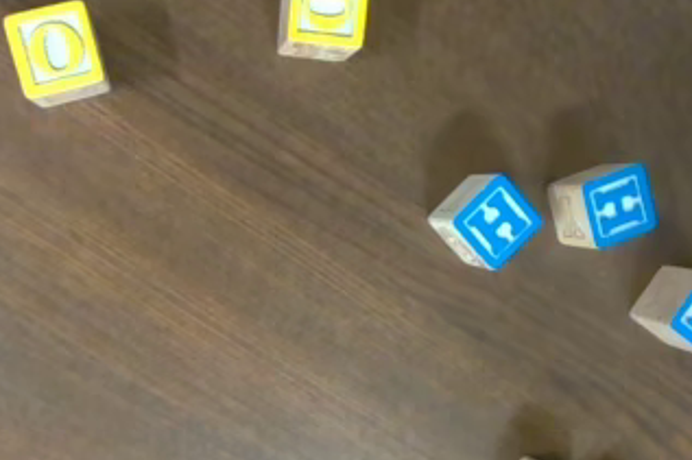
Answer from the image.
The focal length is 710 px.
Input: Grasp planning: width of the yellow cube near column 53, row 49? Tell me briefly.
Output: 3.1 cm wide.
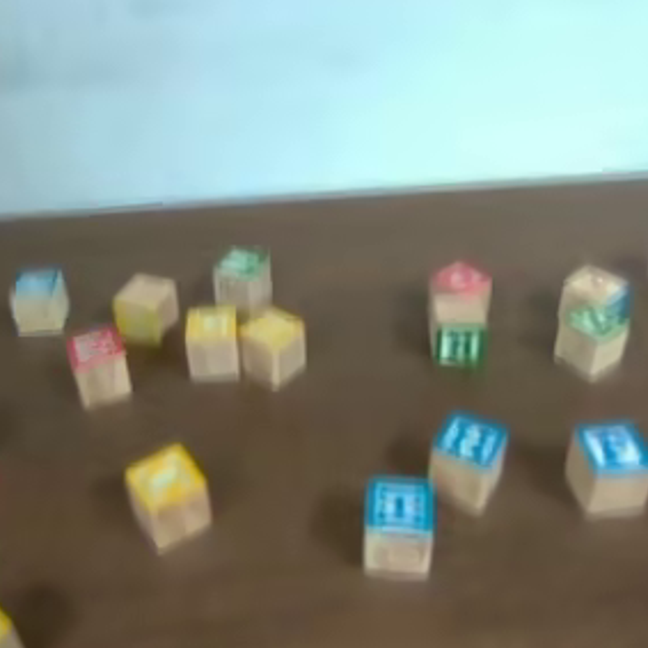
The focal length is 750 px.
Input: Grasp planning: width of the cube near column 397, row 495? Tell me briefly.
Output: 3.1 cm wide.
